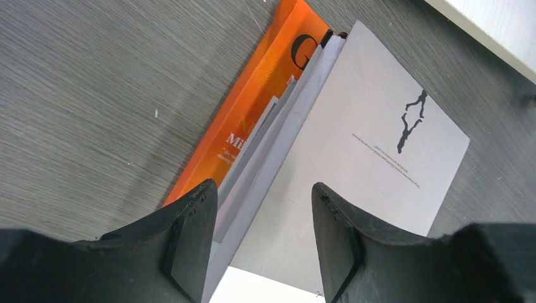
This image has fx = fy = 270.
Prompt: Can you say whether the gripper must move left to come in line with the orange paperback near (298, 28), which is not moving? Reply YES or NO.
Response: NO

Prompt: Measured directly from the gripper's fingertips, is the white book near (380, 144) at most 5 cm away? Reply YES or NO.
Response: NO

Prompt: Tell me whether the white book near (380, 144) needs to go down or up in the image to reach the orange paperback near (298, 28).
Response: up

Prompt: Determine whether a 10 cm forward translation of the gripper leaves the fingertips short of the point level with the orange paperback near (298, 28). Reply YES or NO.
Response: YES

